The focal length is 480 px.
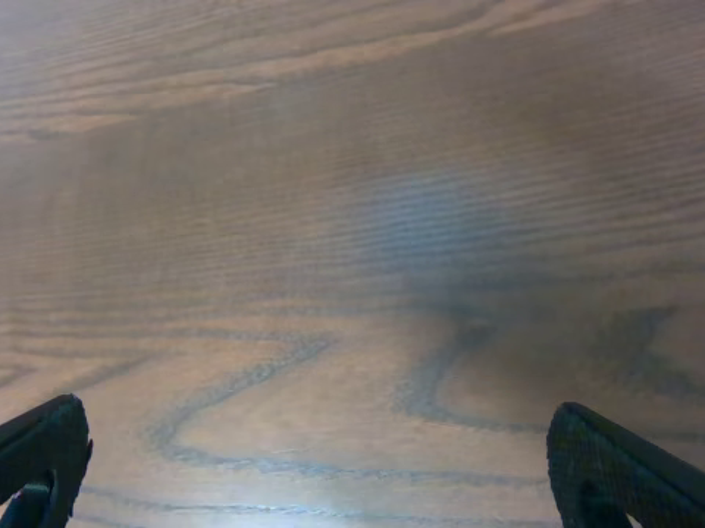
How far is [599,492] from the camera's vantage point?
82 millimetres

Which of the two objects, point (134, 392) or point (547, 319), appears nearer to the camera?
point (547, 319)

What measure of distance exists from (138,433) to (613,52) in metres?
0.34

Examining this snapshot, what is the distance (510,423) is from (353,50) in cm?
24.6

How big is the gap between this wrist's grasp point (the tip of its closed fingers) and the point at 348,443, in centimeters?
14.7

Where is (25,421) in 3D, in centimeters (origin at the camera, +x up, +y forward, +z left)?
(-2.6, 7.4, 5.4)

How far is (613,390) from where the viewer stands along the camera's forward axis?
0.22 metres

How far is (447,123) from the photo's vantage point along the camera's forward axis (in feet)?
0.93

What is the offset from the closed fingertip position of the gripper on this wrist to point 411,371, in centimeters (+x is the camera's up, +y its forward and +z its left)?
(-1.9, 14.3, -3.7)

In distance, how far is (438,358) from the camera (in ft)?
0.78

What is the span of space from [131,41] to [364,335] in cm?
30.9

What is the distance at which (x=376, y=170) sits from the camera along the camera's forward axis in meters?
0.28

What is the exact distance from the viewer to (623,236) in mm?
242

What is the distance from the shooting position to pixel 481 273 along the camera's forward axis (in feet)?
0.82

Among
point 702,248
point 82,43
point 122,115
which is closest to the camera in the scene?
point 702,248

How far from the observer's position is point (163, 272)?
0.29 meters

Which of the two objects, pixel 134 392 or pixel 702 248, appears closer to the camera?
pixel 702 248

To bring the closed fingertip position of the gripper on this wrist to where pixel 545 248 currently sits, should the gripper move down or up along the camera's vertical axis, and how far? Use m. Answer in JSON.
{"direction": "up", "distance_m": 0.042}

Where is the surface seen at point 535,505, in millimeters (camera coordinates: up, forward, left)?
(-103, 209, -77)

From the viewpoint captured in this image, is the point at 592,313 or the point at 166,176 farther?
the point at 166,176

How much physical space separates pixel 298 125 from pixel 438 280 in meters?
0.14

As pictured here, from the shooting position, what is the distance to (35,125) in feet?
1.17

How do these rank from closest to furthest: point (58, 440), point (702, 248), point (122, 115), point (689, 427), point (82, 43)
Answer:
point (58, 440), point (689, 427), point (702, 248), point (122, 115), point (82, 43)

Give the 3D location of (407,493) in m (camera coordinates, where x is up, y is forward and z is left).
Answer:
(-0.105, 0.220, -0.025)

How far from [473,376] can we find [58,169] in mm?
320

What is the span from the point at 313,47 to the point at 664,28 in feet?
0.68

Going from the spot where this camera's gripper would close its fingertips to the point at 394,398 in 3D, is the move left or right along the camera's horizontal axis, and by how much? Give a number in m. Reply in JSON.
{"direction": "right", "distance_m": 0.028}
